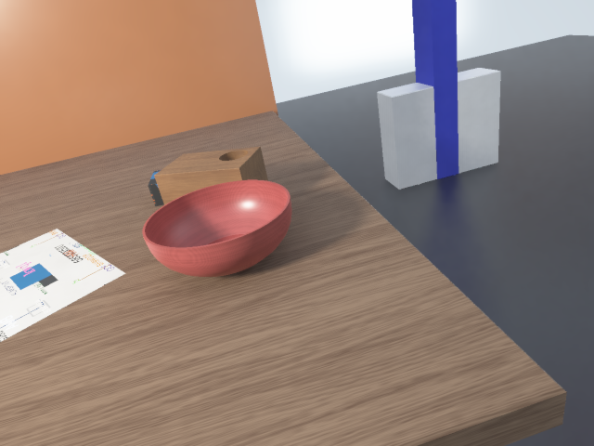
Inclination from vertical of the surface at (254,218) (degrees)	49 deg
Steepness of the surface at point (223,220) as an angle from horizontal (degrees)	43 deg
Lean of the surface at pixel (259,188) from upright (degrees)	4 deg
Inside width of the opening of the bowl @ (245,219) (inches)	5 inches
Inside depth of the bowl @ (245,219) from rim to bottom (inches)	2 inches
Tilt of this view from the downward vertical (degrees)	64 deg
